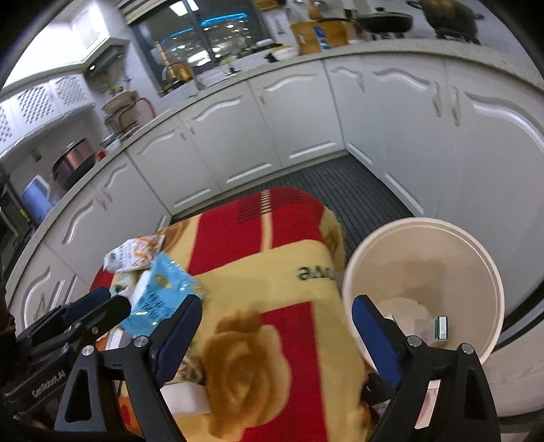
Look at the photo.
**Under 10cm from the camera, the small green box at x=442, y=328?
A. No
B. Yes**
A

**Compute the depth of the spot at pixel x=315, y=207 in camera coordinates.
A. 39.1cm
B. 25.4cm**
A

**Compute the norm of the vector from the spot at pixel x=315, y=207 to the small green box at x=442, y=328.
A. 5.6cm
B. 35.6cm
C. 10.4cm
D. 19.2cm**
B

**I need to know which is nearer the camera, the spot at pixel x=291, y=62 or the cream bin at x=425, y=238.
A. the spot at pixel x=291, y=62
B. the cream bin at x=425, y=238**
B

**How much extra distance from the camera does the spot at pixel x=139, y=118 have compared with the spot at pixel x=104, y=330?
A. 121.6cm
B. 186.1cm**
A

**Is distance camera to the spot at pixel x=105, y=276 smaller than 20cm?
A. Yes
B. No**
B

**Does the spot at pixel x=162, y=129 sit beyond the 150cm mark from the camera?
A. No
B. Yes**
A

